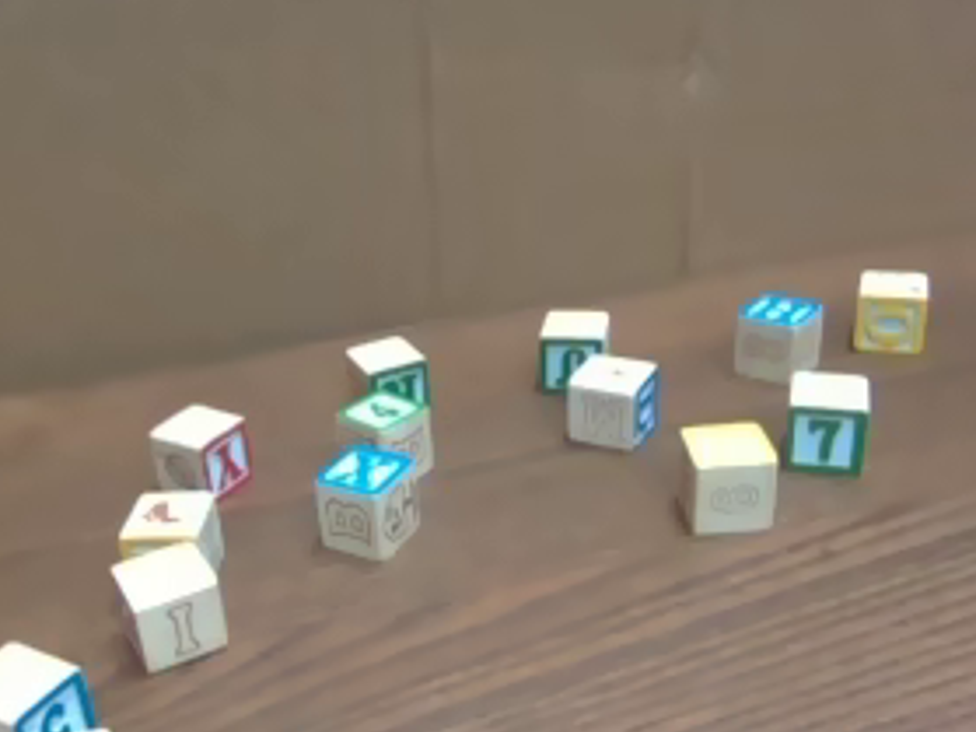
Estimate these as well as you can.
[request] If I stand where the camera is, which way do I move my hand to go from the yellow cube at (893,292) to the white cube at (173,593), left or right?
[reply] left
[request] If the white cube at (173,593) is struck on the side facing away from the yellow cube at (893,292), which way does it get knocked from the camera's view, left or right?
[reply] right
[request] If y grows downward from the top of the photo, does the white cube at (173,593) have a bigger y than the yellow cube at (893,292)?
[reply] yes
